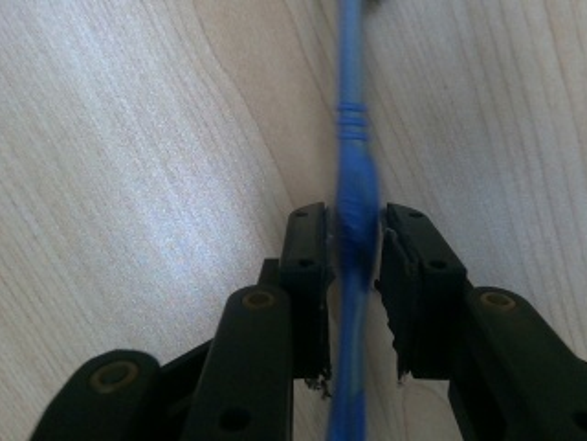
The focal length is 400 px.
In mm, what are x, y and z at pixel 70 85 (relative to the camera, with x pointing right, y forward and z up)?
(-58, 106, 35)

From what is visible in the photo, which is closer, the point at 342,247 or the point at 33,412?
the point at 342,247

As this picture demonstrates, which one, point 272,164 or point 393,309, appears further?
point 272,164

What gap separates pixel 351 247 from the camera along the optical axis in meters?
0.096

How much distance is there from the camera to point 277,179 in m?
0.112

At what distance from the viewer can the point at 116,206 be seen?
4.43 inches

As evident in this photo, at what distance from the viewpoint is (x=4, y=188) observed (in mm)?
111

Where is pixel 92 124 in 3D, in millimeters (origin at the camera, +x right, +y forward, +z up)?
(-53, 108, 26)

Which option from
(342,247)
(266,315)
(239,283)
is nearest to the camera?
(266,315)

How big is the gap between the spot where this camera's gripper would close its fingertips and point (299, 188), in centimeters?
2.0

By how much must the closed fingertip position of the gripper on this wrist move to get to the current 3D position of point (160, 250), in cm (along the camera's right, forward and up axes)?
(-5.3, 0.4, -0.2)

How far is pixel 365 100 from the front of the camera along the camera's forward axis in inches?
4.28

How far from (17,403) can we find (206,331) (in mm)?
61

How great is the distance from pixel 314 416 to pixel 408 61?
0.343ft

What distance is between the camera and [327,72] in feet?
0.350

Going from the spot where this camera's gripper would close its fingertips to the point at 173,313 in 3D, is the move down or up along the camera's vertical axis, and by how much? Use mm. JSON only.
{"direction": "down", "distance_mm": 21}

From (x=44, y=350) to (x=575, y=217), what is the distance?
0.535 feet

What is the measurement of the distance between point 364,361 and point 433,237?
52 millimetres

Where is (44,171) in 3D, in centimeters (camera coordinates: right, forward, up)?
(-6.7, 11.0, 1.3)

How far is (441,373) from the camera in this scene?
7.8 centimetres

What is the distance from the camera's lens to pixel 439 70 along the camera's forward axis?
10.7cm

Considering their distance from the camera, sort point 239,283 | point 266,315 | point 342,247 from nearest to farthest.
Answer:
1. point 266,315
2. point 342,247
3. point 239,283

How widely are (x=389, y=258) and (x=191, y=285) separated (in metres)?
0.060

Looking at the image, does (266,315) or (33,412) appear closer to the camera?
(266,315)

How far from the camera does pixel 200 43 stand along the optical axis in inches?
4.12

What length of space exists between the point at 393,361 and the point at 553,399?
0.261 ft

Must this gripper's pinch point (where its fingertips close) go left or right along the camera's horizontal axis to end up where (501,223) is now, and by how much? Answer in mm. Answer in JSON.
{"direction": "right", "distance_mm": 48}
